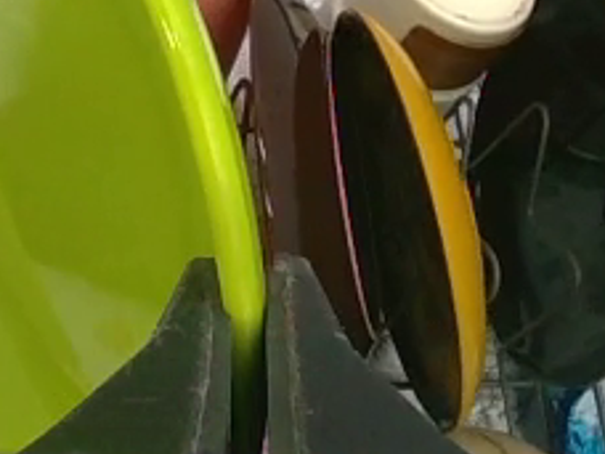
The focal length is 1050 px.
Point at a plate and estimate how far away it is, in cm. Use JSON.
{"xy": [412, 216], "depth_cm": 30.3}
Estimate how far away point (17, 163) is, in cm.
20.6
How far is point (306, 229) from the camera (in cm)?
30.7
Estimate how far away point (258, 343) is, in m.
0.120
